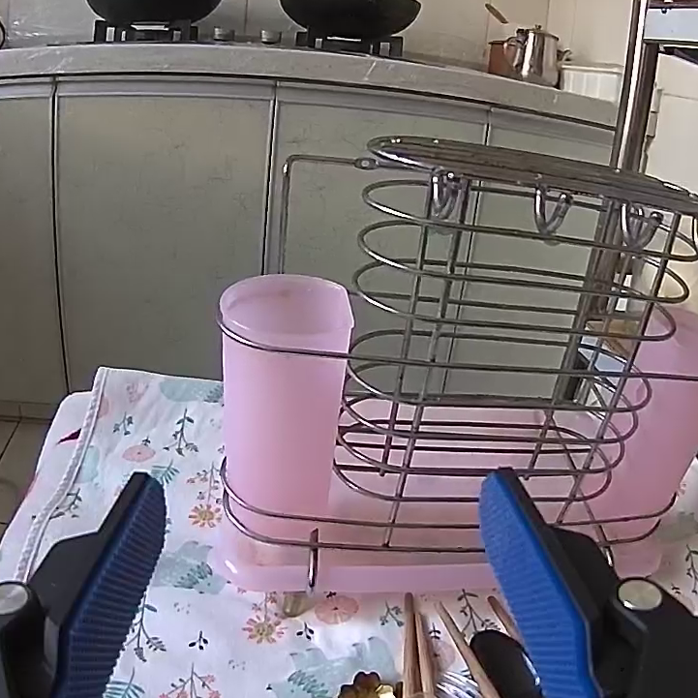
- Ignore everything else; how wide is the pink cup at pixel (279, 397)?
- 5.3 centimetres.
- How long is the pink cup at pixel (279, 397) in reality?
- 13.3 centimetres.
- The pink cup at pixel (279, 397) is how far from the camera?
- 25.7 centimetres.
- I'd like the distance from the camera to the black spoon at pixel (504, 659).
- 26.2 centimetres.
